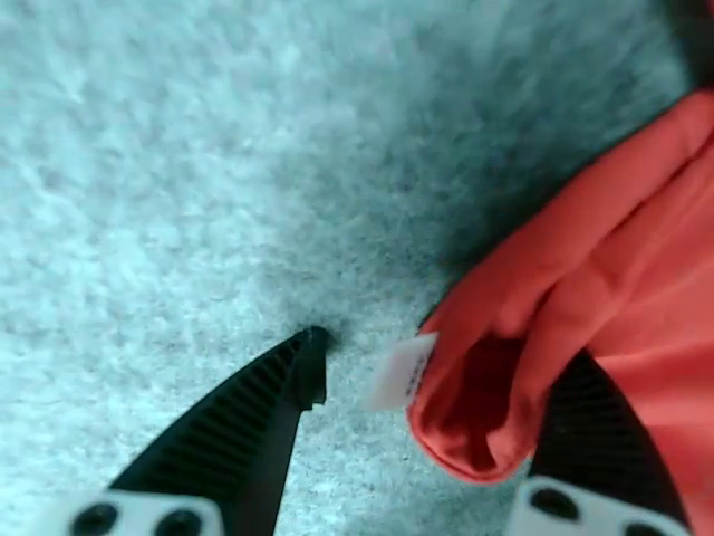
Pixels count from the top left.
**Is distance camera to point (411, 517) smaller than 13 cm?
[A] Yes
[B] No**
[B] No

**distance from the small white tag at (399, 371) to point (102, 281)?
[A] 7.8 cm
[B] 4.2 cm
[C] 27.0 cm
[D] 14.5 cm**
[A] 7.8 cm

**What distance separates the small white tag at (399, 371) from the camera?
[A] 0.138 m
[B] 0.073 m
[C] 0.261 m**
[A] 0.138 m

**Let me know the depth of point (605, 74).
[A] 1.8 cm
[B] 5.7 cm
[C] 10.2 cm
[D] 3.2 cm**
[C] 10.2 cm

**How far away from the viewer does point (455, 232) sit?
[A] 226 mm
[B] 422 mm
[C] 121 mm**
[C] 121 mm

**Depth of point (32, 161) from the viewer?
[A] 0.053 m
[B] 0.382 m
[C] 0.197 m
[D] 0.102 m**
[D] 0.102 m

